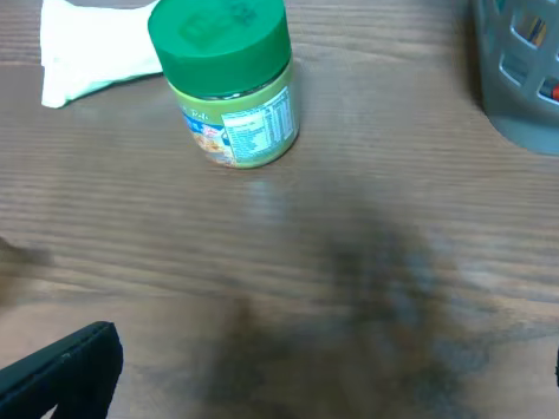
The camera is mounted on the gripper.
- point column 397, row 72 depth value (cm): 26.7
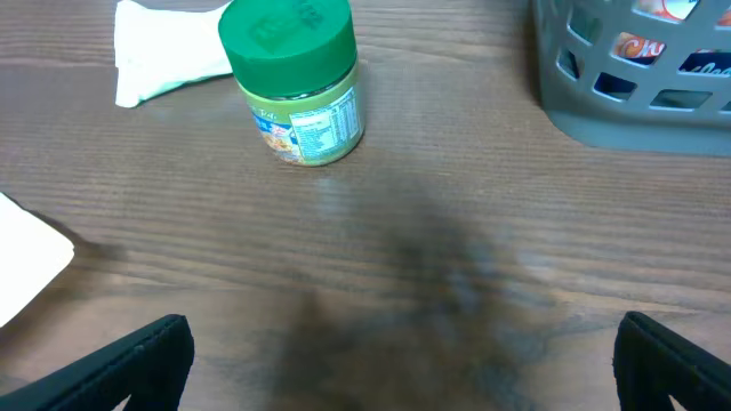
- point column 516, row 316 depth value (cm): 18.1
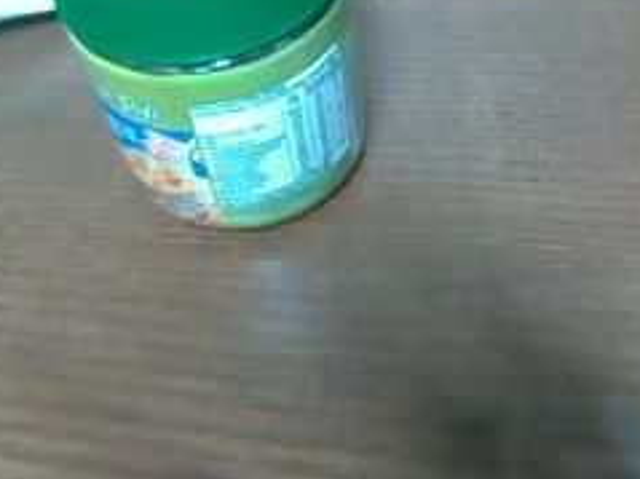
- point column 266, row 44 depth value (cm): 19.3
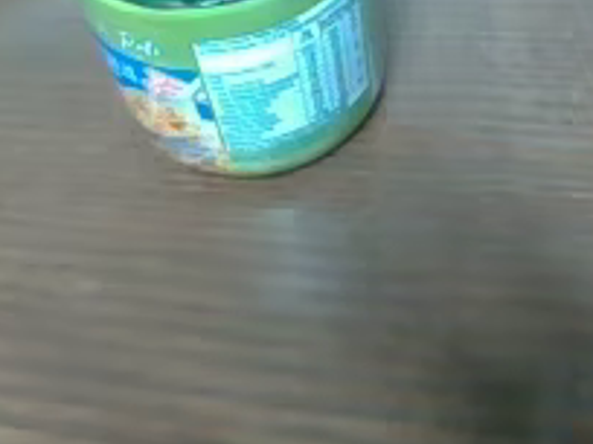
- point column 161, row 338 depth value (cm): 21.8
